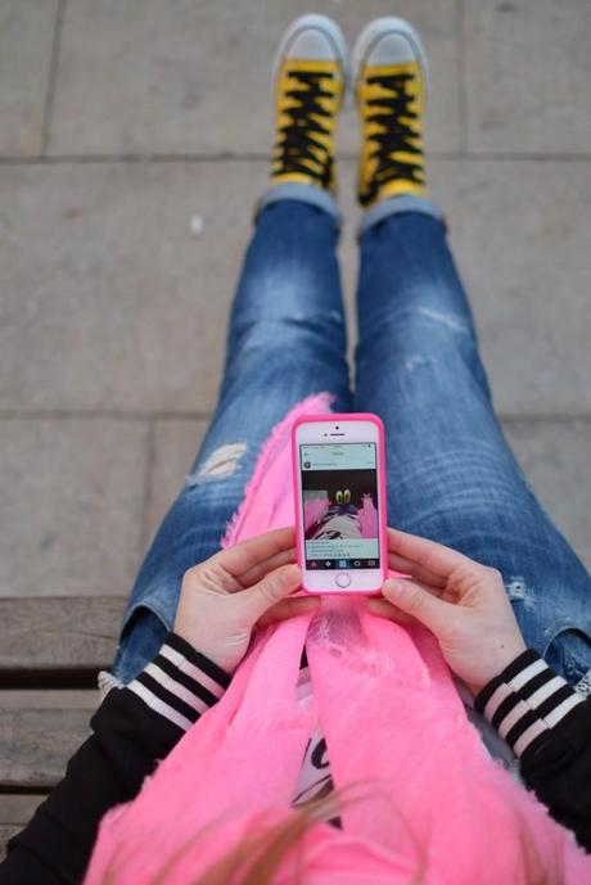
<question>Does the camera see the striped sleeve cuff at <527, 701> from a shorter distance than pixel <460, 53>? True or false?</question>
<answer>True</answer>
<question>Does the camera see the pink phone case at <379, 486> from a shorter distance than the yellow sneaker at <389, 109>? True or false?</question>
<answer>True</answer>
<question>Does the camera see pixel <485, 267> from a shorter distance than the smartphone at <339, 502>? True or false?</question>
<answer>False</answer>
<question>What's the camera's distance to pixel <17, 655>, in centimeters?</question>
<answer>Approximately 112.5 cm</answer>
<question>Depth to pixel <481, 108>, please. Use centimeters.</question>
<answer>Approximately 171.8 cm</answer>
